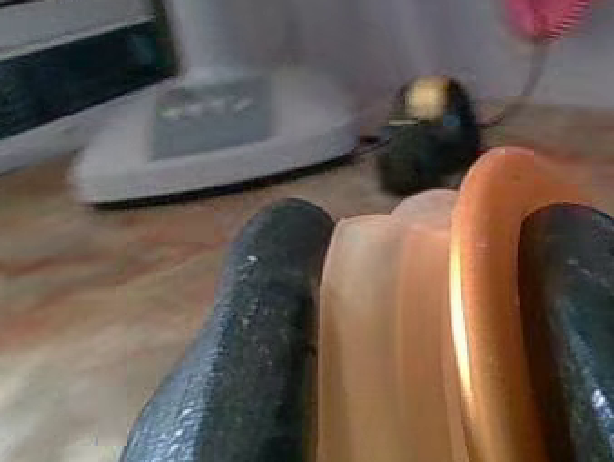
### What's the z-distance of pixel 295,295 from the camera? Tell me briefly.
Somewhere near 8.0 cm.

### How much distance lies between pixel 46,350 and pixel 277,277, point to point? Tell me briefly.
About 35.9 cm.

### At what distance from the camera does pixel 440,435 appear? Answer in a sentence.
The camera is 7.3 cm from pixel 440,435.

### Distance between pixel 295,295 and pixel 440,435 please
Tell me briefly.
2.1 cm or so.

